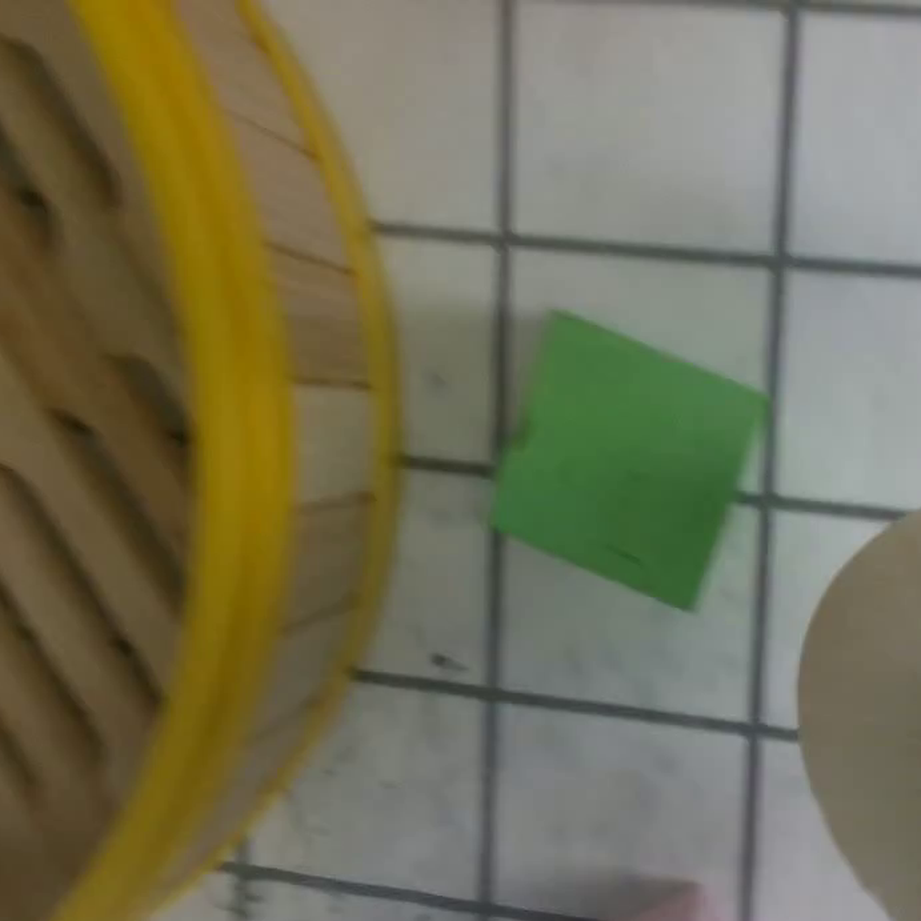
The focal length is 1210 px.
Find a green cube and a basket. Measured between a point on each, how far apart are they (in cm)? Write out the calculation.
Green cube: pixel (628, 451), depth ≈ 18.1 cm
Basket: pixel (48, 344), depth ≈ 20.0 cm
Offset in the image plane ≈ 9.7 cm
Depth offset = 20.0 − 18.1 = 1.9 cm
Distance = √(offset in the image plane² + depth offset²) = √(9.7² + 1.9²) = 9.9 cm
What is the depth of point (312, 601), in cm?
18.9
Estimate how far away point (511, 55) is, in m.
0.211
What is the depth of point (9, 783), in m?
0.211
